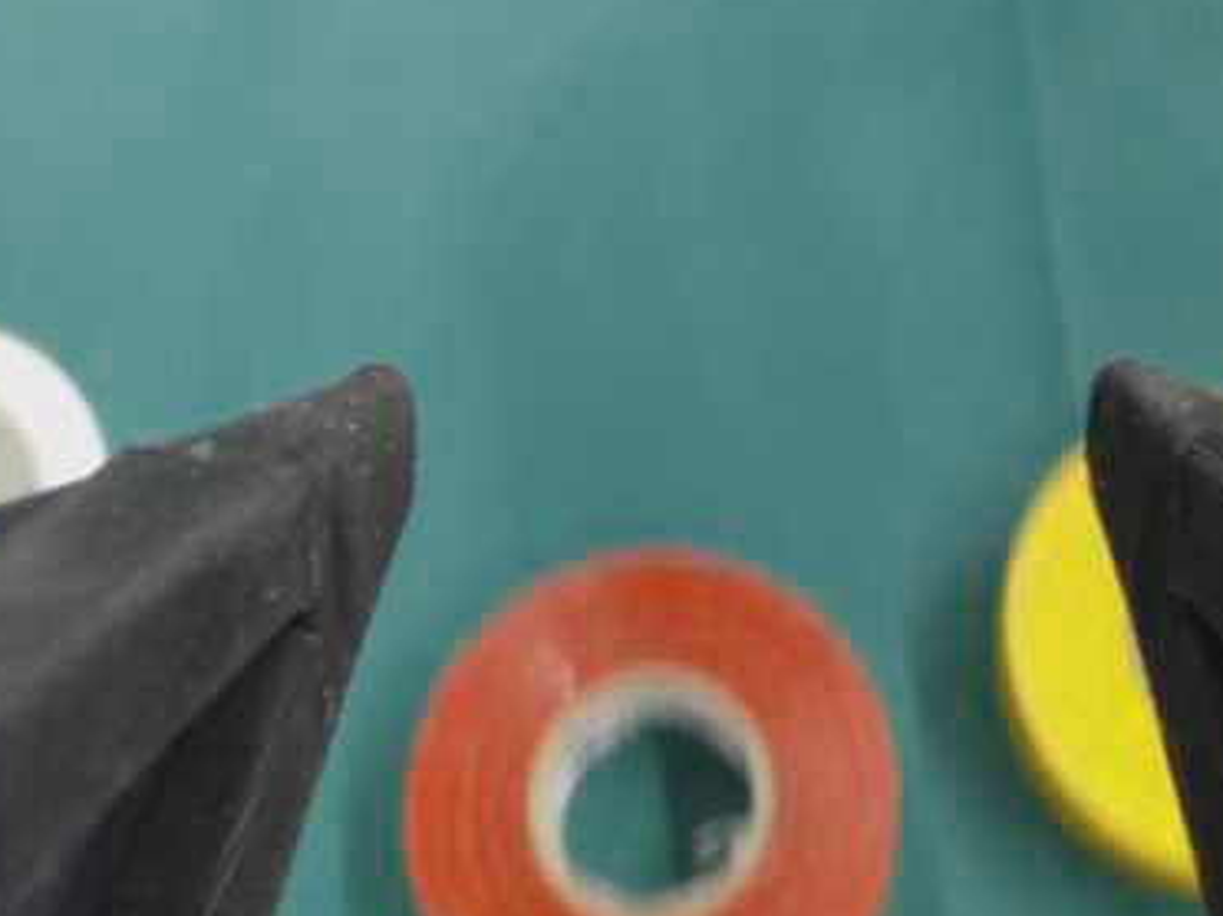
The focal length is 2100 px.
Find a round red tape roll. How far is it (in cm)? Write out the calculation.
Location: (631, 637)
Endpoints: (407, 799), (898, 799)
Apparent span = 898 - 407 = 491 px
True span ~ 7.3 cm
Depth = focal length * true span / apparent span = 2100 * 7.3 / 491 = 31.2 cm
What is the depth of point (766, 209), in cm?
37.5
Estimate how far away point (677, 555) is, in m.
0.329
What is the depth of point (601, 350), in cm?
36.4
